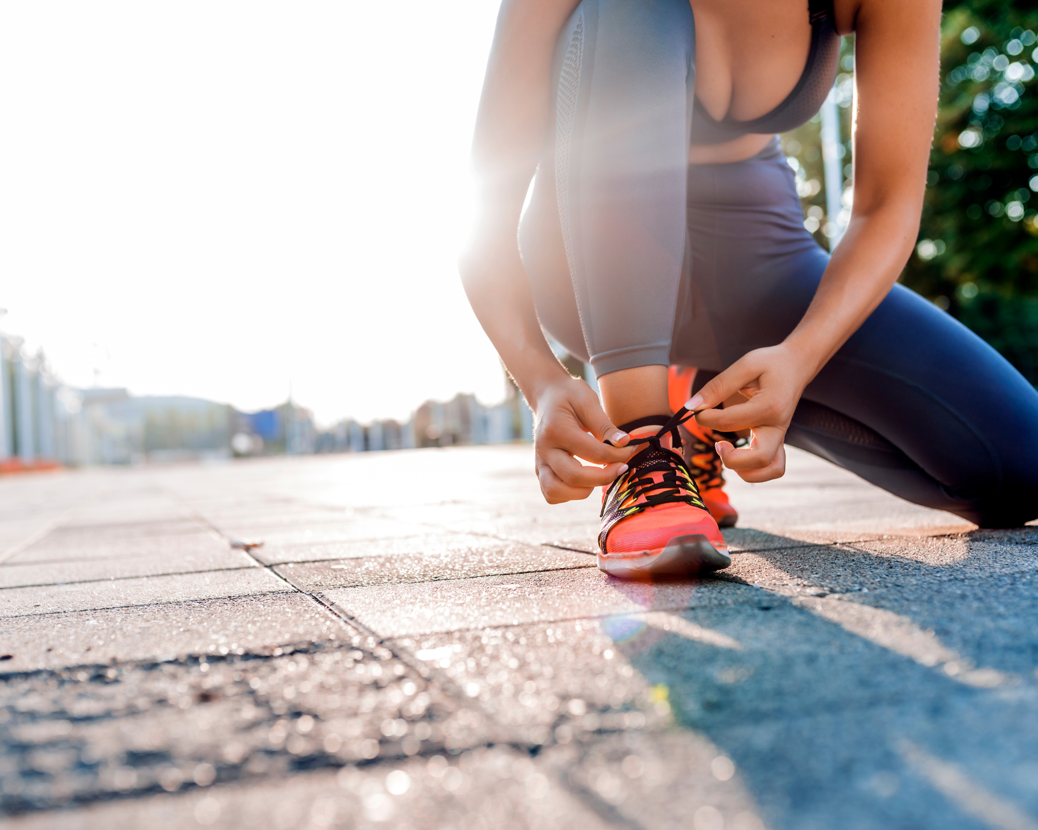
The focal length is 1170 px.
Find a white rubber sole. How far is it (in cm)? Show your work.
Location: (667, 559)
Opposite edges: (598, 566), (726, 553)
Apparent size = √((726 − 598)² + (566 − 553)²) = 129 px
True size ≈ 9.4 cm
Distance = focal length × true size ÷ apparent size = 1170 × 9.4 ÷ 129 = 85.3 cm
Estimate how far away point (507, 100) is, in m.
1.046
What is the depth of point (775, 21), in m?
1.033
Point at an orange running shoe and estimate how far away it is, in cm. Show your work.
Location: (658, 510)
Opposite edges: (650, 417), (662, 572)
Apparent size = √((662 − 650)² + (572 − 417)²) = 155 px
True size ≈ 11.6 cm
Distance = focal length × true size ÷ apparent size = 1170 × 11.6 ÷ 155 = 87.6 cm
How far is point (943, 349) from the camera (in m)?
1.135
